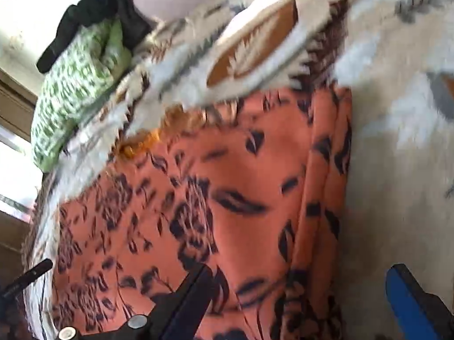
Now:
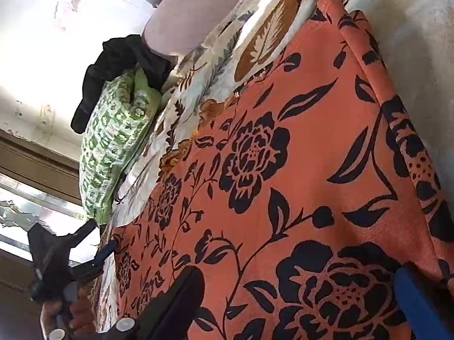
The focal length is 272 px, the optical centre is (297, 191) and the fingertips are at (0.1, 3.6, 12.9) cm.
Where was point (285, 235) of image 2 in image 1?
[223, 314]
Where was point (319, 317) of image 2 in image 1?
out of view
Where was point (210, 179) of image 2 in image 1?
[161, 213]
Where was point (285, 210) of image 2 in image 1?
[221, 290]
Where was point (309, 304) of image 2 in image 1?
out of view
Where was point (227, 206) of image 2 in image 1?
[175, 255]
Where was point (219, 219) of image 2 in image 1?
[167, 264]
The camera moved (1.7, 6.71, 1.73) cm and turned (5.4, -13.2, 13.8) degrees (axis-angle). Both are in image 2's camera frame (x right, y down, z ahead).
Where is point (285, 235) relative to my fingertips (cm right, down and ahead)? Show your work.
Match in image 1: (223, 314)
Lens distortion: too large to triangulate
Depth ≈ 14.0 cm
Right of the camera = (x − centre x) × depth / focal length = (285 − 297) × 14.0 / 272 = -0.6 cm
Down from the camera = (y − centre y) × depth / focal length = (235 − 191) × 14.0 / 272 = 2.3 cm
From the fingertips = (right, down, depth) − fingertips = (-0.6, 2.3, 14.0) − (0.1, 3.6, 12.9) = (-0.7, -1.3, 1.1) cm
Between the fingers? maybe
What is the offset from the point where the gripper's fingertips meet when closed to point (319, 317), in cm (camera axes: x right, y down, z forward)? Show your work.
Match in image 1: out of view, so can't triangulate
Depth ≈ 11.3 cm
Right of the camera ≈ 1.0 cm
Down from the camera ≈ 5.7 cm
From the fingertips = (right, down, depth) − fingertips = (1.0, 5.7, 11.3) − (0.1, 3.6, 12.9) = (0.9, 2.1, -1.6) cm
Between the fingers? maybe
